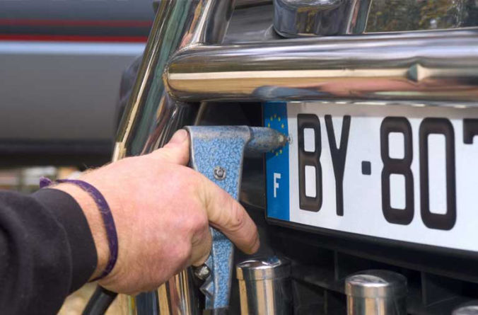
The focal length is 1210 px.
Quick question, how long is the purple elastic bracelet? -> Approximately 7.0 centimeters.
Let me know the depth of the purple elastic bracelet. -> Approximately 94.0 centimeters.
